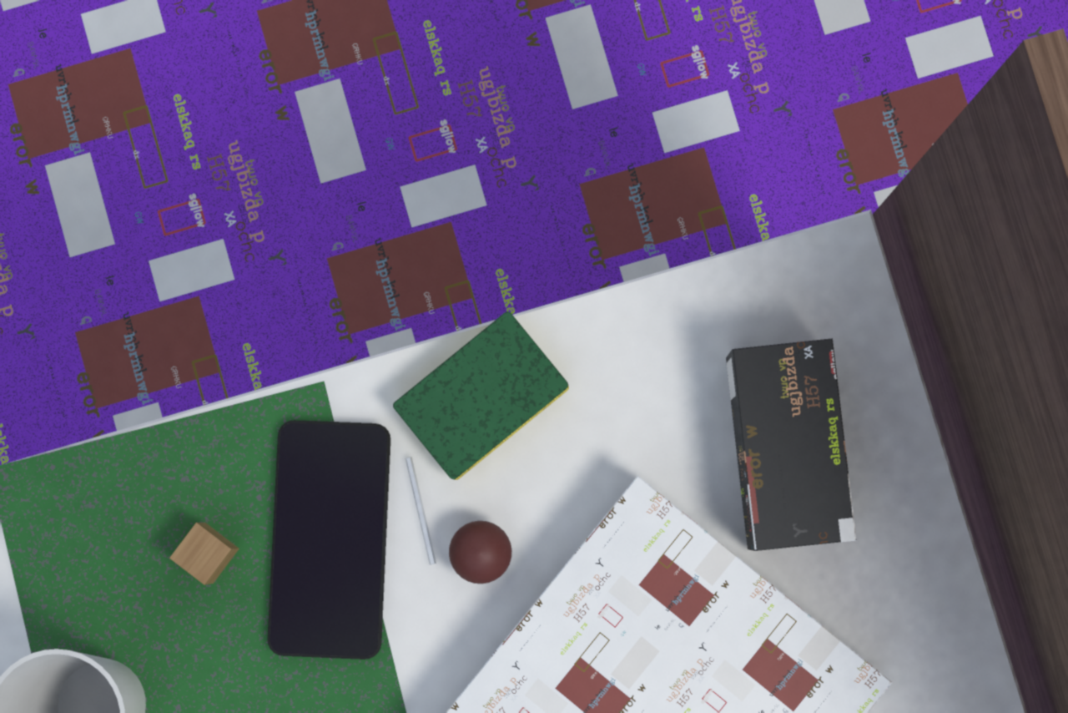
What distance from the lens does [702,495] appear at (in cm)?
134.9

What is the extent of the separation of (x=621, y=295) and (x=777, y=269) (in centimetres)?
10.9

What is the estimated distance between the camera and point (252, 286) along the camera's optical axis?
2103 millimetres

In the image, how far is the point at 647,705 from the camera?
1.287 metres

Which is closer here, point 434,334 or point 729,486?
point 729,486

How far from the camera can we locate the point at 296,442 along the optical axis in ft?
4.437

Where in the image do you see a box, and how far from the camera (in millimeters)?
[790, 445], 1279 millimeters

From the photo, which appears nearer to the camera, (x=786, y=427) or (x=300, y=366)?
(x=786, y=427)

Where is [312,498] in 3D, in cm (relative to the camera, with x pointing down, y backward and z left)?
(9.7, -134.9, 15.2)

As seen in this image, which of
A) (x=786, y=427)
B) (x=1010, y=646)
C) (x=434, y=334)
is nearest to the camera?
(x=786, y=427)

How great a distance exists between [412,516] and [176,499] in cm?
16.4

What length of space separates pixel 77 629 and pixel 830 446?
52.9 cm

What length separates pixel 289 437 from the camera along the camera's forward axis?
1353mm

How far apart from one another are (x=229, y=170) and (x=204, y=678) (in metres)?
0.879

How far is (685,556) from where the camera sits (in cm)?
129.4

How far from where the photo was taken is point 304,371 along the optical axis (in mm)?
2093

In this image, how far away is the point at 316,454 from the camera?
135.1 centimetres

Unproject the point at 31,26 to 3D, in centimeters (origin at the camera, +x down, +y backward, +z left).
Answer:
(-35.8, -213.6, 54.6)

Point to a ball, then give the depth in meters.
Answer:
[480,552], 1.308 meters
